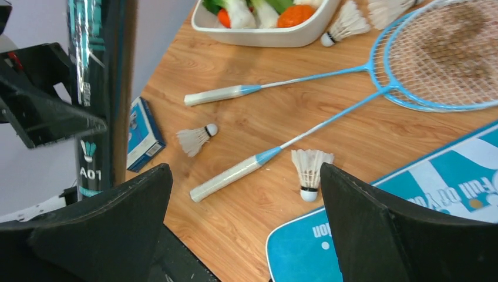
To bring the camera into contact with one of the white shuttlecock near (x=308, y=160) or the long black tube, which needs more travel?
the white shuttlecock
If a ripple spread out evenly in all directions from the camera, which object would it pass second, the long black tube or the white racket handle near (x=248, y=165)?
the white racket handle
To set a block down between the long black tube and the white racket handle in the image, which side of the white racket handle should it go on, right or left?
left
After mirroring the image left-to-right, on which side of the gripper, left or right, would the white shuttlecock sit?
left
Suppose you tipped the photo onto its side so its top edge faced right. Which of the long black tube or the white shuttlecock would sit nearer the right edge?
the long black tube
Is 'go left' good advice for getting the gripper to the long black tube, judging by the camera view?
yes
